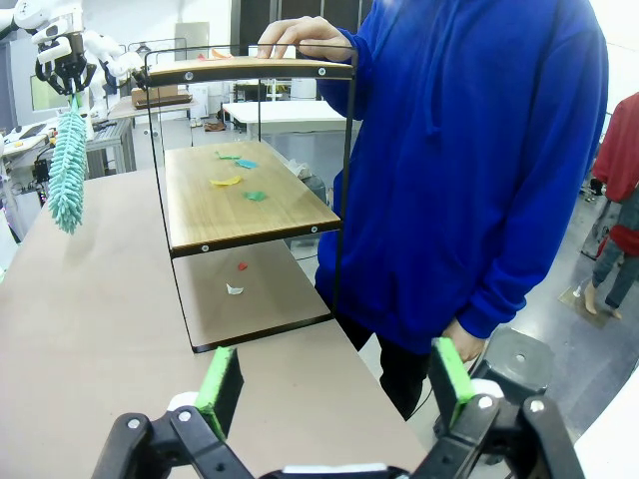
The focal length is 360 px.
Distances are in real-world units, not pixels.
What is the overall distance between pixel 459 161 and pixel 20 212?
2.679 m

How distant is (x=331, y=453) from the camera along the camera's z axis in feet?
1.105

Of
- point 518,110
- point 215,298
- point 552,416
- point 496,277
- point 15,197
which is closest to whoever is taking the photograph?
point 552,416

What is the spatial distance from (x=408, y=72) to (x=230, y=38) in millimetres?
6197

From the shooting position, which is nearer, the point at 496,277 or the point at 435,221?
the point at 496,277

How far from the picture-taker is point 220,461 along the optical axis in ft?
0.249

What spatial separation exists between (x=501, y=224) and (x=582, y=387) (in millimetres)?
1516

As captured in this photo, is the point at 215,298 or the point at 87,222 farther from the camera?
the point at 87,222

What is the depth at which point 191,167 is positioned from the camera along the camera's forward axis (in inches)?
22.86

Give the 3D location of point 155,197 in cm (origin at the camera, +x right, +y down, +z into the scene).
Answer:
(-42.5, -13.3, 85.6)

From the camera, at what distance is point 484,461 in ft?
3.397

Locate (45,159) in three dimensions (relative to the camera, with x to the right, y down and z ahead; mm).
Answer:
(-1804, -589, 1825)

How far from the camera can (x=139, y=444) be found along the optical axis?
7.8 centimetres

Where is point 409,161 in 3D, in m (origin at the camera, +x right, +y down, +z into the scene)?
(0.118, -0.115, 0.455)

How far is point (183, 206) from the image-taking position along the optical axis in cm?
45.0

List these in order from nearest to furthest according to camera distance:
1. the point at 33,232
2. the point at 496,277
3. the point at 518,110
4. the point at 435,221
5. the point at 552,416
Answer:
the point at 552,416 → the point at 518,110 → the point at 496,277 → the point at 435,221 → the point at 33,232

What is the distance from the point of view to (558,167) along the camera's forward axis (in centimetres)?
34.2

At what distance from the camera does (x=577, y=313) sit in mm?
1771

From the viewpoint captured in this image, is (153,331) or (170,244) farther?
(153,331)

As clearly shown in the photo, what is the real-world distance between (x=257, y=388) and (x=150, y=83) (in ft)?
1.147

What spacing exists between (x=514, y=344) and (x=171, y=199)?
1.113 m

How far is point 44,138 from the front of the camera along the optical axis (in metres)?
1.924

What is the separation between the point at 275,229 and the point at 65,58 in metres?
0.675
